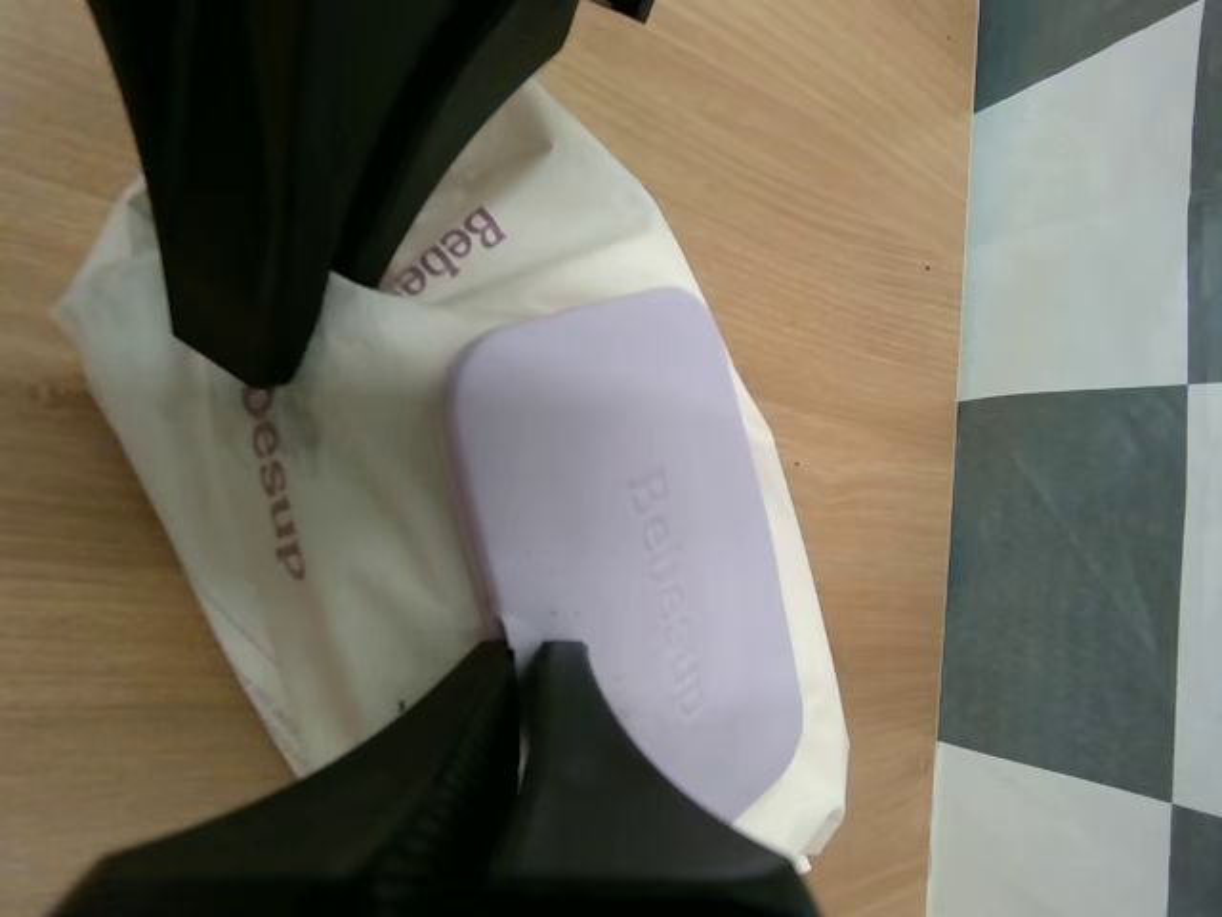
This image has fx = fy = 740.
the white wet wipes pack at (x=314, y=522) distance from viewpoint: 0.120 m
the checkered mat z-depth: 0.286 m
